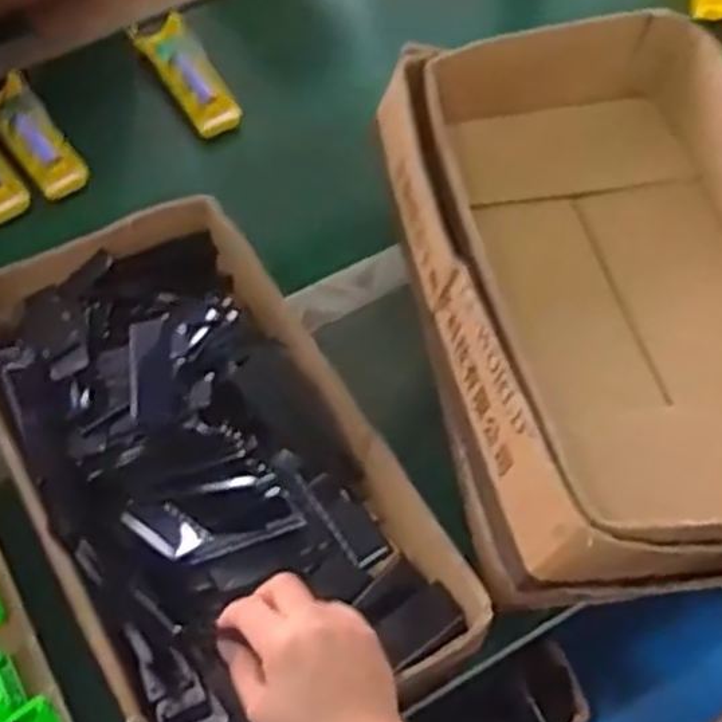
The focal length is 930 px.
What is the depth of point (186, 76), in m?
0.94
